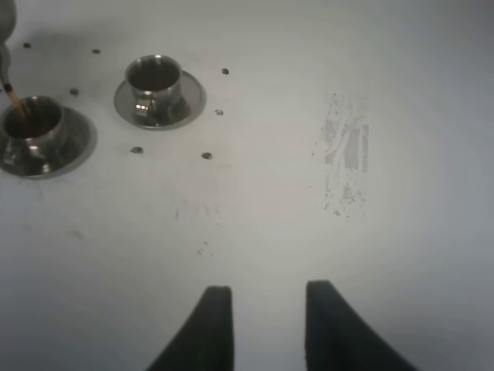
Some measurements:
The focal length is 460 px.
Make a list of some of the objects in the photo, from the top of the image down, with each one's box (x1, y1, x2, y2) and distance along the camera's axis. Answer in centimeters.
metal cup: [125, 55, 182, 120]; 47.9 cm
metal saucer: [114, 71, 205, 130]; 49.8 cm
metal cup: [0, 96, 68, 172]; 41.8 cm
metal saucer: [0, 107, 96, 179]; 45.9 cm

